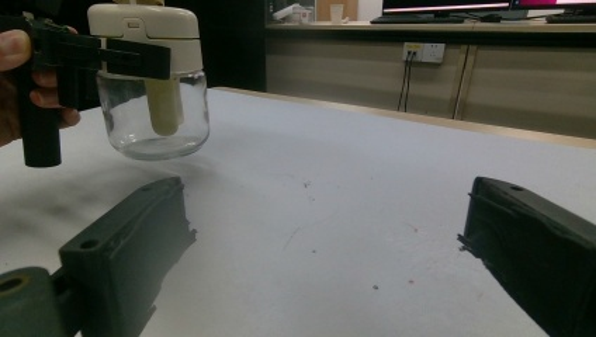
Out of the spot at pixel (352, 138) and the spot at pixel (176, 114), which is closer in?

The spot at pixel (176, 114).

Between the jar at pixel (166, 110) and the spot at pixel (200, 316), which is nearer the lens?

The spot at pixel (200, 316).

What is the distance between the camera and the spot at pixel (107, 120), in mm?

245 mm.

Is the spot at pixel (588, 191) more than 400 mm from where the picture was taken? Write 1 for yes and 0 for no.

0

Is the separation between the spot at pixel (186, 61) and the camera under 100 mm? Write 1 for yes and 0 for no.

0

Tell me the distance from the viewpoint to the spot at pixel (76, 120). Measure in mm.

257 mm.

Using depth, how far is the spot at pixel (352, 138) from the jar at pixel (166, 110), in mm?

218 mm.

